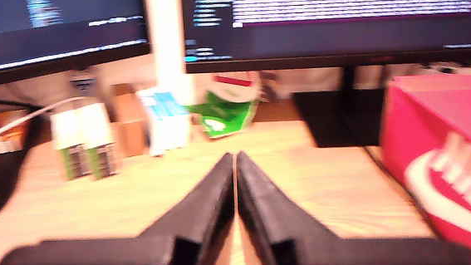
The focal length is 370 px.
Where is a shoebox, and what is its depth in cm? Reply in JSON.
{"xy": [430, 134], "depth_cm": 40.1}
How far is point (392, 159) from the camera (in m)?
0.471
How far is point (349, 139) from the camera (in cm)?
55.0
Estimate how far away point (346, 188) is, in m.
0.451
